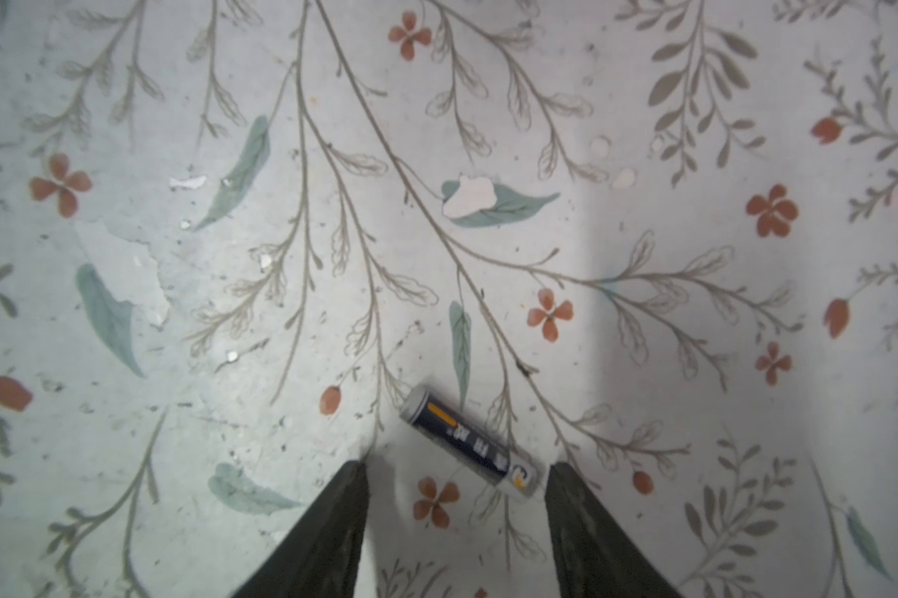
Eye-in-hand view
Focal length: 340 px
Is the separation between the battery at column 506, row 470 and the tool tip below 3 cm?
Yes.
